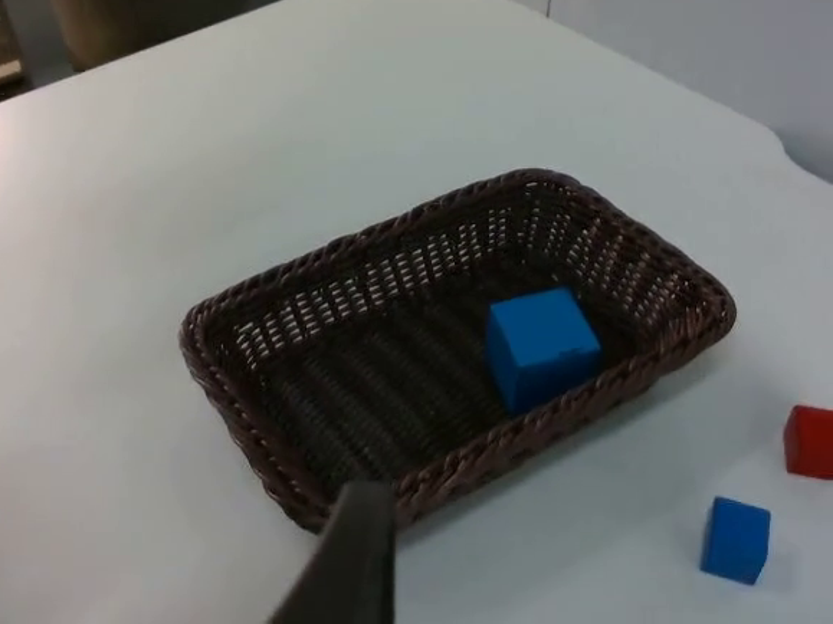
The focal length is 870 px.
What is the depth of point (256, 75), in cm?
84.6
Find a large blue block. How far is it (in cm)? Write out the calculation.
Pixel: (541, 345)
Opposite edges: (489, 367), (588, 321)
Size in pixels = √((588 - 489)² + (367 - 321)²) = 109 px
Physical size ≈ 6.8 cm
Depth = focal length · physical size / size in pixels = 870 · 6.8 / 109 = 54.3 cm
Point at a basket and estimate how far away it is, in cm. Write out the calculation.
Pixel: (360, 249)
Opposite edges: (398, 218), (527, 458)
Size in pixels = √((527 - 398)² + (458 - 218)²) = 272 px
Physical size ≈ 17.8 cm
Depth = focal length · physical size / size in pixels = 870 · 17.8 / 272 = 56.9 cm
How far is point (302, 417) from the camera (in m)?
0.536
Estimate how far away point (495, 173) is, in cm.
72.7
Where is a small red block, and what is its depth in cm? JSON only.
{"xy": [807, 440], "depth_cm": 49.6}
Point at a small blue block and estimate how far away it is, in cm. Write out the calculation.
Pixel: (735, 539)
Opposite edges: (727, 578), (746, 503)
Size in pixels = √((746 - 727)² + (578 - 503)²) = 77 px
Physical size ≈ 4.1 cm
Depth = focal length · physical size / size in pixels = 870 · 4.1 / 77 = 46.3 cm
